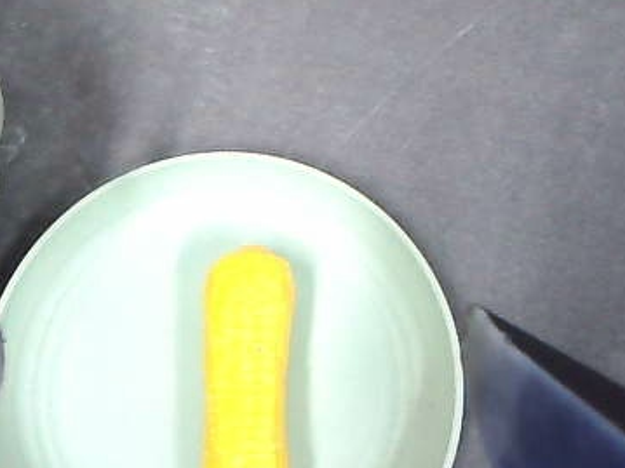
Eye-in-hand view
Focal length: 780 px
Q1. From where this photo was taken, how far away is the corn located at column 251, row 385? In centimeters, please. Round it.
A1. Roughly 31 centimeters.

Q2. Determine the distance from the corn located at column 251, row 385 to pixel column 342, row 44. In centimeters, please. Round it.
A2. Roughly 21 centimeters.

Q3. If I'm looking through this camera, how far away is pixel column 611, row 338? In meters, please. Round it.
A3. Roughly 0.37 meters.

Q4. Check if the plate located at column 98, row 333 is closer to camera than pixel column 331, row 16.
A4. Yes.

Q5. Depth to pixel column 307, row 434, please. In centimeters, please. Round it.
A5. Roughly 34 centimeters.

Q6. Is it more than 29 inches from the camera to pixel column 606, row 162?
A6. No.

